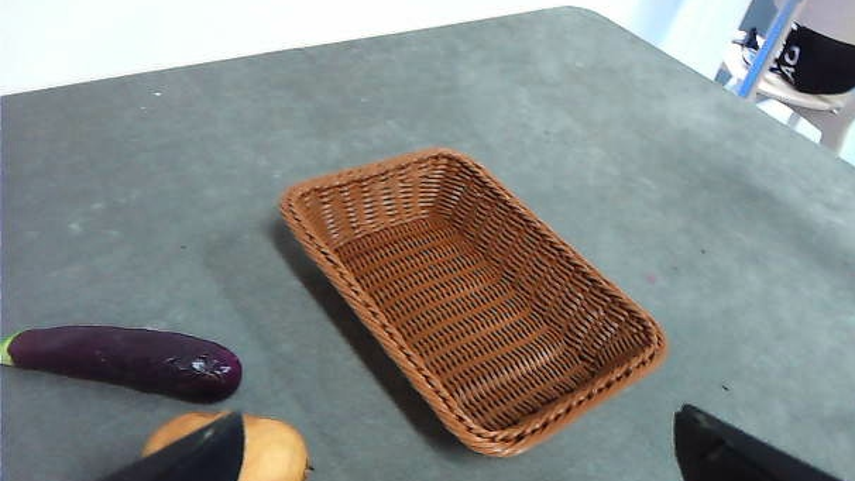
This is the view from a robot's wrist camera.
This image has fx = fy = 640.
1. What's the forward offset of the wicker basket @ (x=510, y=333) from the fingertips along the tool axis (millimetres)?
386mm more.
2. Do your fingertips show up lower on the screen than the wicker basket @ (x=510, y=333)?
Yes.
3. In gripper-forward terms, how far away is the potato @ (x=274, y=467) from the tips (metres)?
Something like 0.199m.
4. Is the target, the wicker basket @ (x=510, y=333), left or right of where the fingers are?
Right for the wicker basket @ (x=510, y=333).
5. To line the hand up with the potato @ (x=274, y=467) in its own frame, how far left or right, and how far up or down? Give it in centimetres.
It's 10.9cm to the left and 14.9cm down in the gripper's frame.
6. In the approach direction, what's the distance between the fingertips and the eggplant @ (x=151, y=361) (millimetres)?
270mm or so.
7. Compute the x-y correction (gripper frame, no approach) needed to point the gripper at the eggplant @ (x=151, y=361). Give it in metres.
It's 0.206m to the left and 0.116m down.
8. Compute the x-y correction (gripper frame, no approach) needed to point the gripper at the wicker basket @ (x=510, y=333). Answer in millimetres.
It's 41mm to the right and 146mm down.
